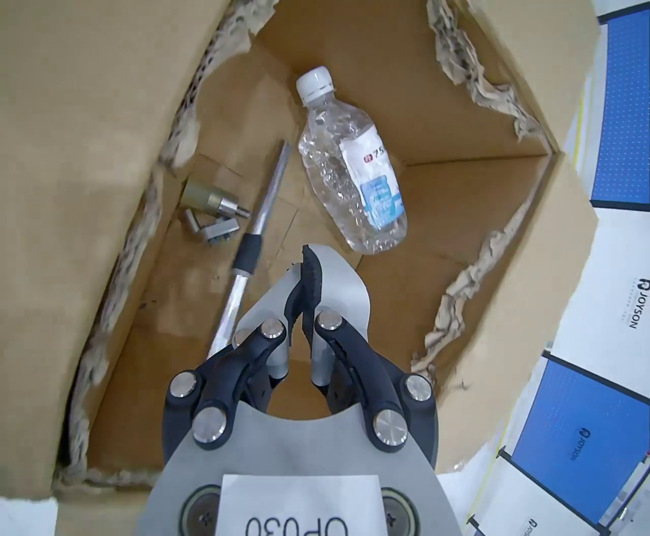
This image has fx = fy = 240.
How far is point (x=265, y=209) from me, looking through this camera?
9.4 in.
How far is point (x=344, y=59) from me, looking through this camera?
7.0 in.
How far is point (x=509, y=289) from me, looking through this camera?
6.9 in.
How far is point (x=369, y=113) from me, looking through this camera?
8.9 in.
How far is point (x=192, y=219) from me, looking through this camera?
8.5 in.
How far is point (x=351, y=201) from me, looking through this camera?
9.6 in.
